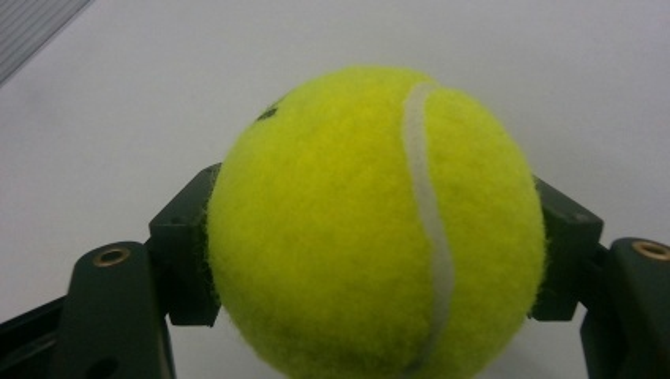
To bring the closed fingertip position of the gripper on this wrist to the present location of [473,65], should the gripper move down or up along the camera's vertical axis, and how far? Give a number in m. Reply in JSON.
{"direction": "up", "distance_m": 0.069}

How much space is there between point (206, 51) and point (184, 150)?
0.231ft

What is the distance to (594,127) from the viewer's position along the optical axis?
14.8cm

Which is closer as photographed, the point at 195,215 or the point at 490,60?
the point at 195,215

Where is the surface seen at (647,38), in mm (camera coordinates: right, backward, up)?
(142, -156, 68)

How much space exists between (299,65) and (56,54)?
0.196 m

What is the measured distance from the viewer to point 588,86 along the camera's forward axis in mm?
155

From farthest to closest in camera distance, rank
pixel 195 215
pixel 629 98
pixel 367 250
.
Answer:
pixel 629 98 → pixel 195 215 → pixel 367 250

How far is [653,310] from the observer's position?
54 mm

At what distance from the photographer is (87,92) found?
9.08 inches

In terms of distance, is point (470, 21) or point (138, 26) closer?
point (470, 21)

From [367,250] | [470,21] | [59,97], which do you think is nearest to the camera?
[367,250]

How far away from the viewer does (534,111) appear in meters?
0.157

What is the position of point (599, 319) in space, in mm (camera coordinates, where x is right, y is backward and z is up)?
(53, -68, -26)

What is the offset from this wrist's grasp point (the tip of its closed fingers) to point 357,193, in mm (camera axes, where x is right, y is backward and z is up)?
(-5, 57, 6)

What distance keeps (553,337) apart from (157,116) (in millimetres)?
230

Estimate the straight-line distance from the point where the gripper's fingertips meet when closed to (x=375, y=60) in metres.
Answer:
0.107

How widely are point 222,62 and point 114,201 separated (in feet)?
0.339

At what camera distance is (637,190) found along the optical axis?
0.447 feet

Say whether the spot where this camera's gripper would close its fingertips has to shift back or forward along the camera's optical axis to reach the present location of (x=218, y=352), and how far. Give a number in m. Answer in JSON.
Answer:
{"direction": "forward", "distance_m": 0.040}

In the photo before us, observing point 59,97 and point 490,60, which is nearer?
point 490,60

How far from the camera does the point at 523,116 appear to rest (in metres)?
0.157

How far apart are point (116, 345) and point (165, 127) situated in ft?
0.584

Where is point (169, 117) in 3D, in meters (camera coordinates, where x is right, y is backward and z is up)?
(-0.099, -0.206, 0.043)

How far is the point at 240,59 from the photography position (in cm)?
20.9

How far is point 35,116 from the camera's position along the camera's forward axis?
0.235m

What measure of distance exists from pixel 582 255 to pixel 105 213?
21.8cm
